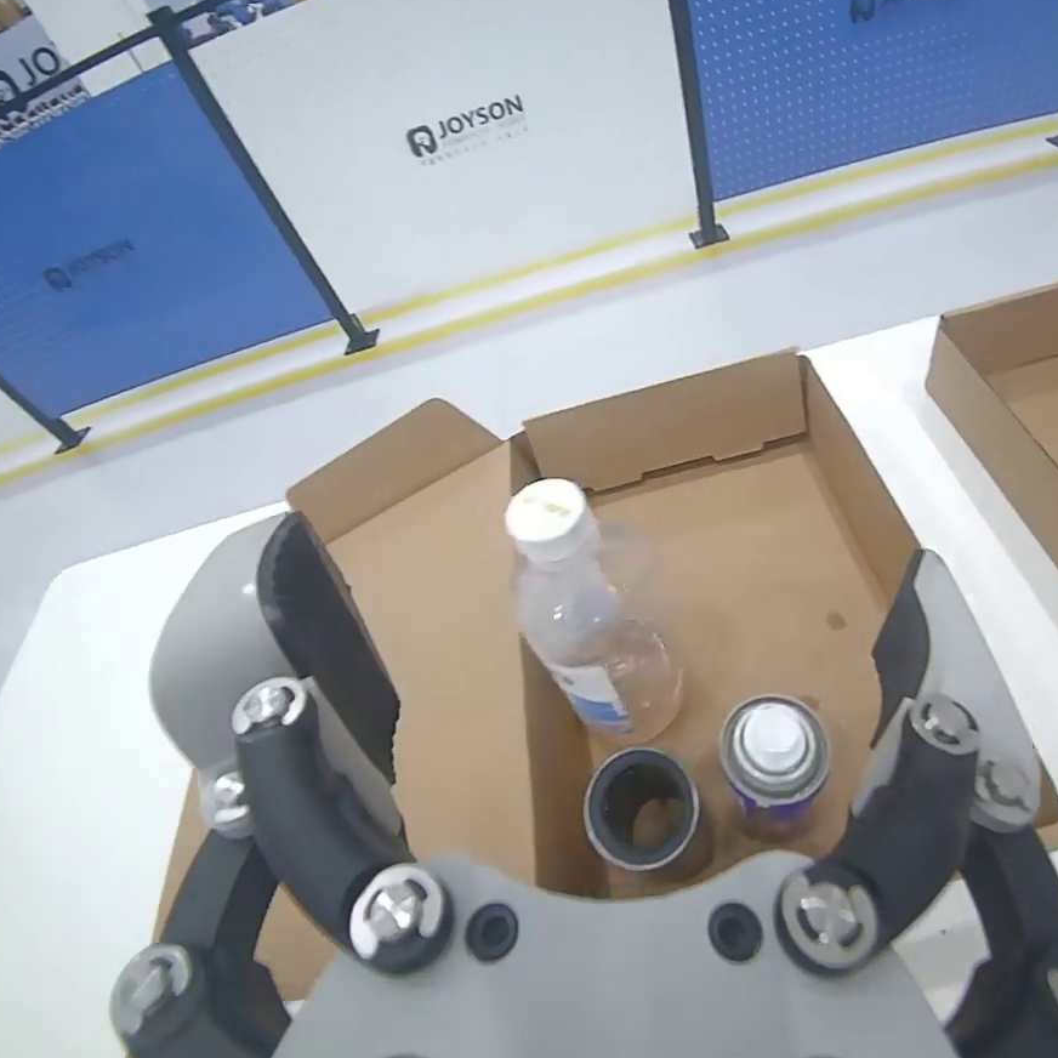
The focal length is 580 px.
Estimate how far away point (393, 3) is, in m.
1.619
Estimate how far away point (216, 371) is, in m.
2.411
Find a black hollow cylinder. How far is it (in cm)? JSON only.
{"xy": [641, 813], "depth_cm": 30.1}
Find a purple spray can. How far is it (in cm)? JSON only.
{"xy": [775, 768], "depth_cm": 21.7}
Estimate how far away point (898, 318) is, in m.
1.707
